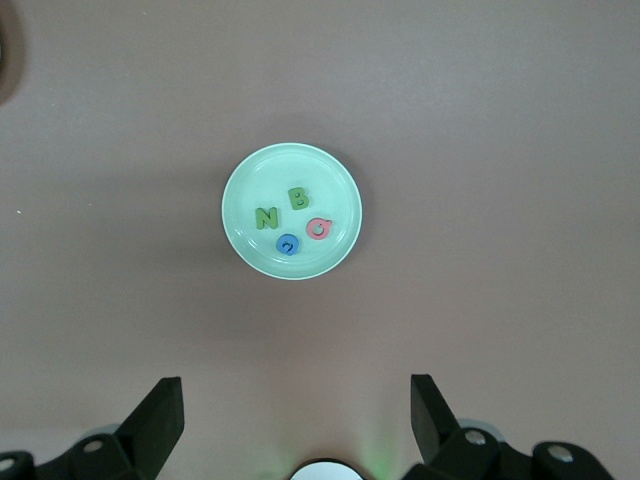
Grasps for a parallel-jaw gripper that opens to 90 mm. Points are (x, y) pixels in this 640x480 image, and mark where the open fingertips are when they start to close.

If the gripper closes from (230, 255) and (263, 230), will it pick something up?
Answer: Yes

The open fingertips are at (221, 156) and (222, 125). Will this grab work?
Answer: No

